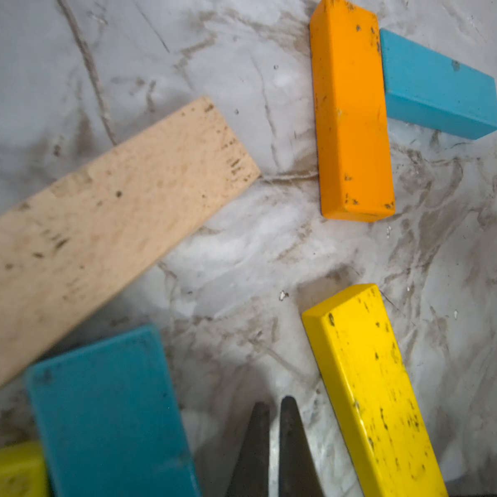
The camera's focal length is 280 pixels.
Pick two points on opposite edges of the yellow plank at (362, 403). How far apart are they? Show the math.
Real size ≈ 3.2 cm
Endpoints: (335, 413), (411, 387)
Apparent size = sqrt((411 - 335)^2 + (413 - 387)^2) = 80 px
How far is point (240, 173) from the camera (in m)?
0.090
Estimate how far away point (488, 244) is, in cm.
16.7
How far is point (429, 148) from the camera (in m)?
0.154
